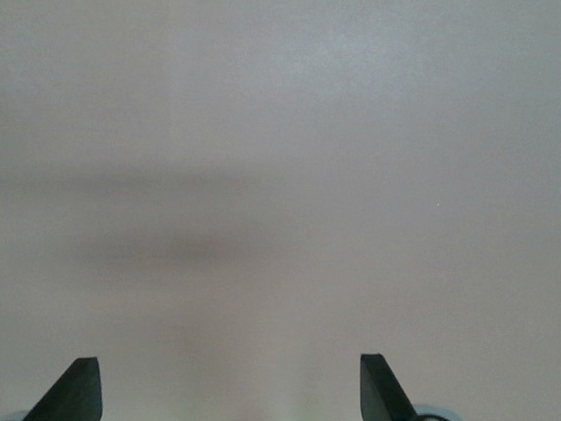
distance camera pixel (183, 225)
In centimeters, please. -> approximately 61.5 centimeters
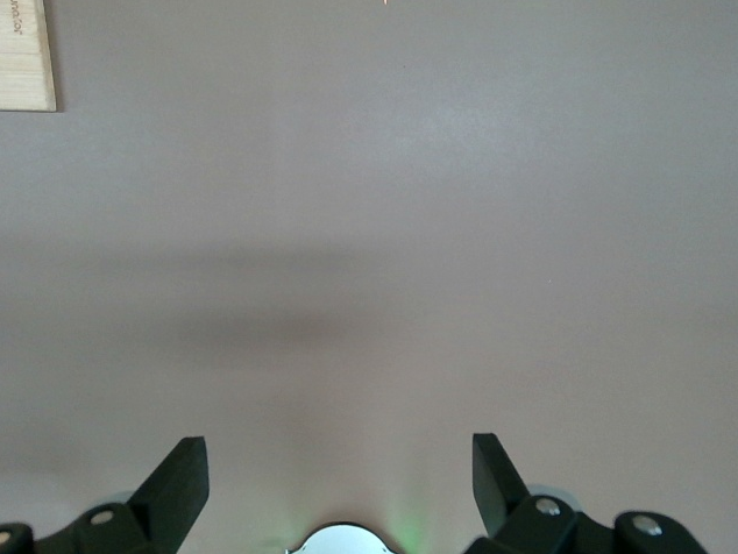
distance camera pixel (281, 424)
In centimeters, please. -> approximately 66.2 centimeters
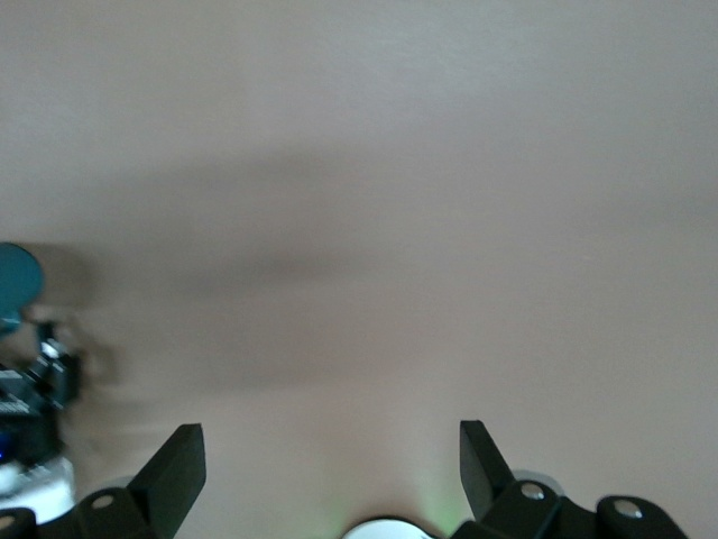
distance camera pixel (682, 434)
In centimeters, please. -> approximately 61.2 centimeters
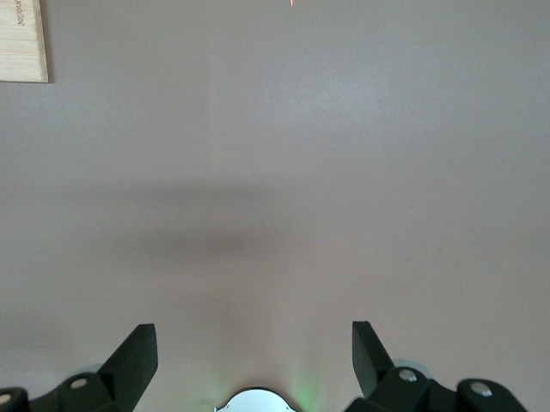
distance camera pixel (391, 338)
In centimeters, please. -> approximately 66.8 centimeters
